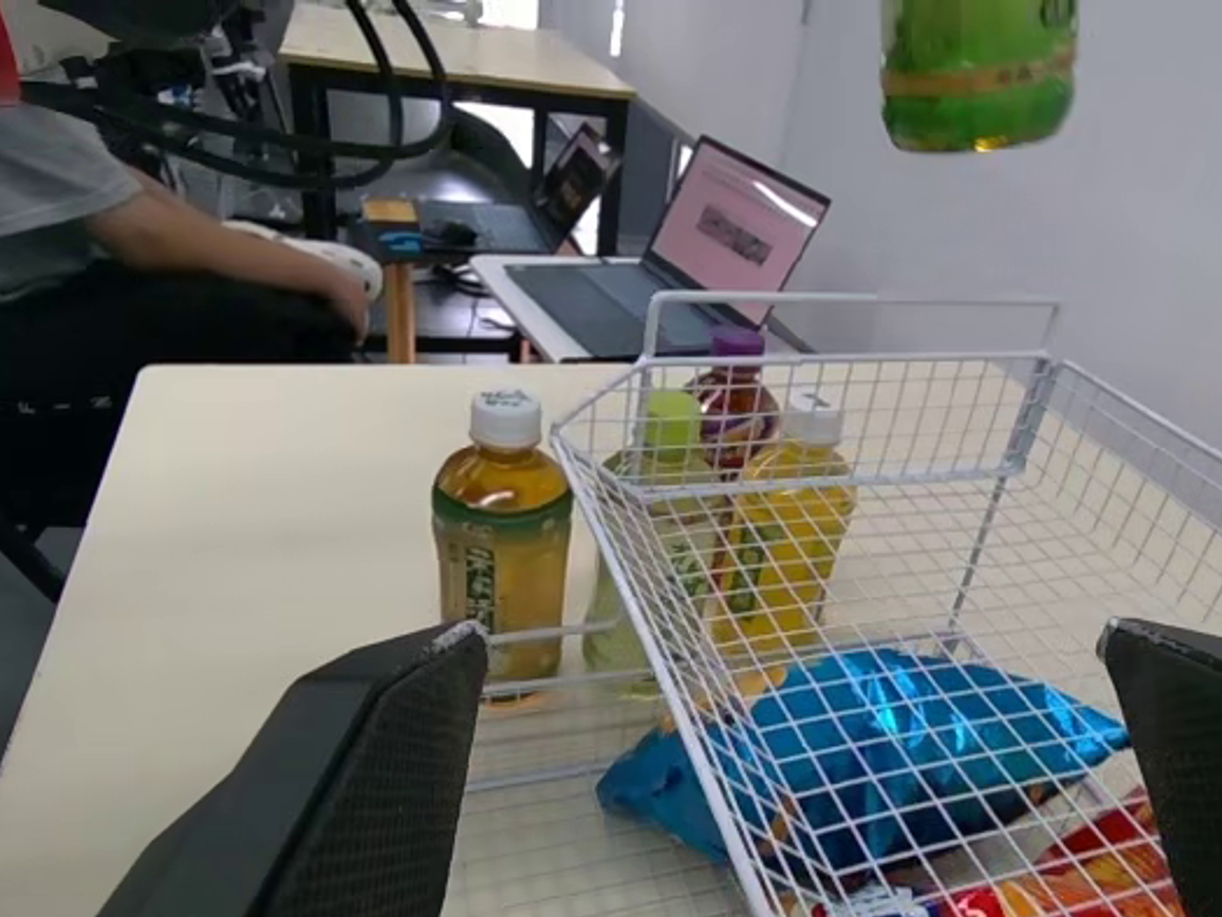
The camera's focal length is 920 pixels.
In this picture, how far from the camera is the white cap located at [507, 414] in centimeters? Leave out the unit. 37.0
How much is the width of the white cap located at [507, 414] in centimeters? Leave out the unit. 2.7
